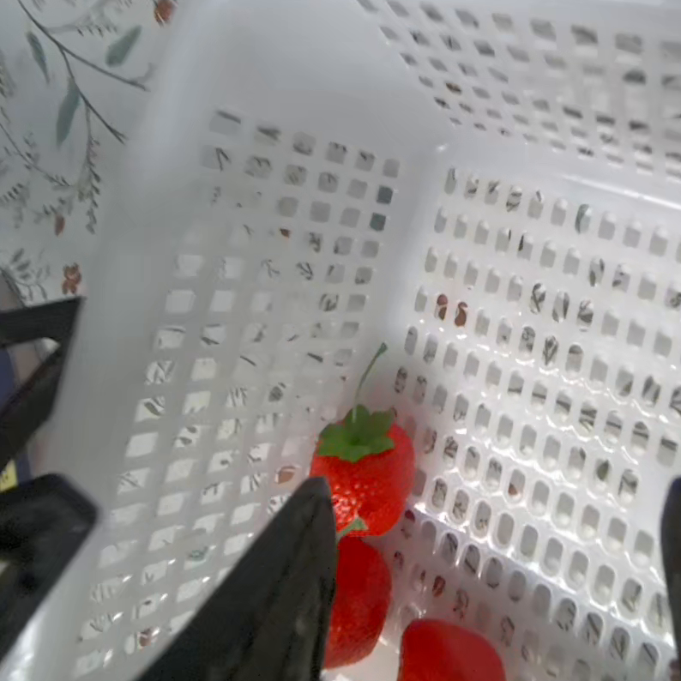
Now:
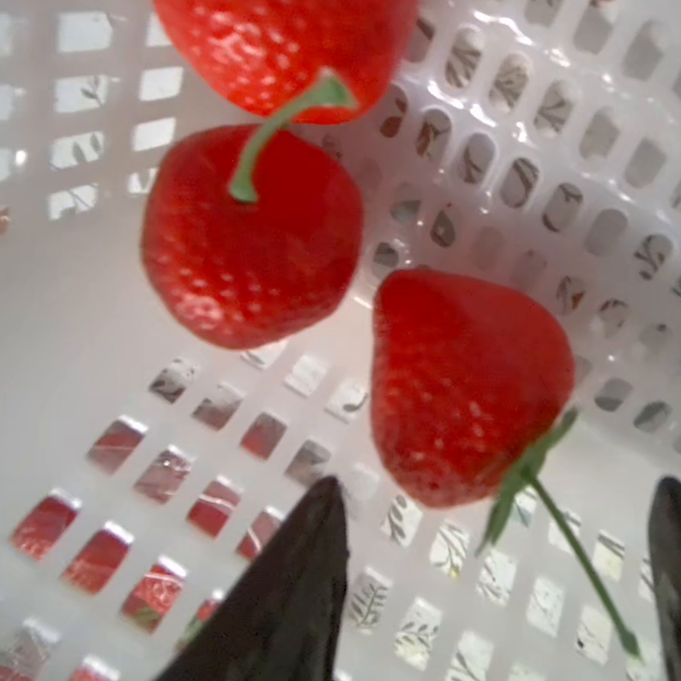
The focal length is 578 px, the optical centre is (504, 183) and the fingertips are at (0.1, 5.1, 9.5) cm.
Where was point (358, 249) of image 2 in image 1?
[387, 609]
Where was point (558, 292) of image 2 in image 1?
[499, 629]
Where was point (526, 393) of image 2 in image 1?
out of view
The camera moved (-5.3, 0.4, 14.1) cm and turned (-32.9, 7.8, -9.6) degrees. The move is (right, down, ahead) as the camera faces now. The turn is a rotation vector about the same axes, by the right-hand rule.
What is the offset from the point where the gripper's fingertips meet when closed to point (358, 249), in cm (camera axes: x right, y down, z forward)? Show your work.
In image 1: (387, 609)
Lens distortion: small, but non-square pixels can throw off triangulation
Depth by eye: about 11.2 cm
Right of the camera = (x - centre x) * depth / focal length = (358 - 504) * 11.2 / 578 = -2.8 cm
Down from the camera = (y - centre y) * depth / focal length = (249 - 183) * 11.2 / 578 = 1.3 cm
From the fingertips = (right, down, depth) - fingertips = (-2.8, 1.3, 11.2) - (0.1, 5.1, 9.5) = (-2.9, -3.8, 1.7) cm
Would the fingertips close on that exact spot? no
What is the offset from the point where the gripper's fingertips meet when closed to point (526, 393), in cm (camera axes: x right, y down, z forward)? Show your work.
In image 1: out of view, so can't triangulate
Depth by eye: about 9.8 cm
Right of the camera: about 0.4 cm
Down from the camera: about 3.3 cm
From the fingertips = (right, down, depth) - fingertips = (0.4, 3.3, 9.8) - (0.1, 5.1, 9.5) = (0.3, -1.8, 0.3) cm
Would the fingertips close on that exact spot? maybe
